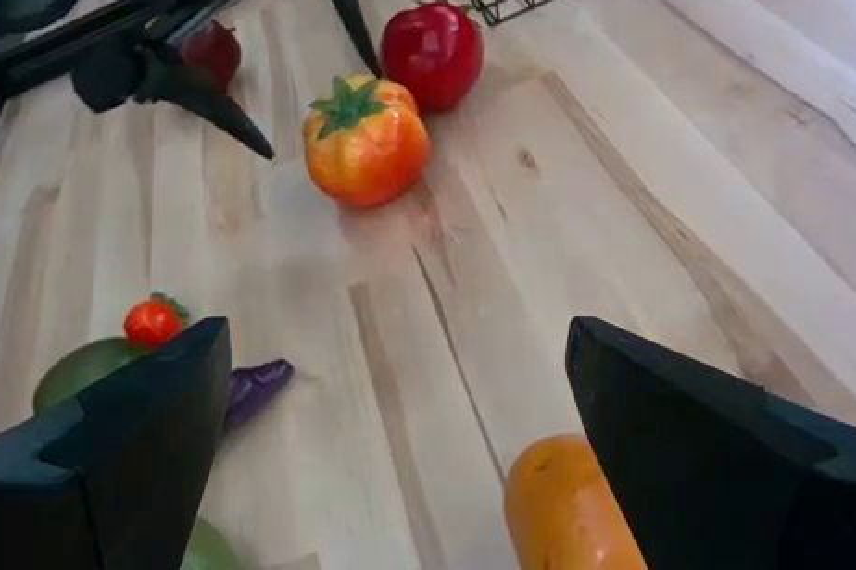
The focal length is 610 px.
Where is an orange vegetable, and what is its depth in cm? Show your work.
Pixel: (365, 137)
Opposite edges: (304, 141), (428, 141)
Size in the image = 428 - 304 = 124 px
True size ≈ 7.3 cm
Distance from the camera = focal length × true size / size in the image = 610 × 7.3 / 124 = 35.9 cm
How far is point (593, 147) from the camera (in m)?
0.357
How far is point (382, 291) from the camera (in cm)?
34.3
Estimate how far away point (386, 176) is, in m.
0.350
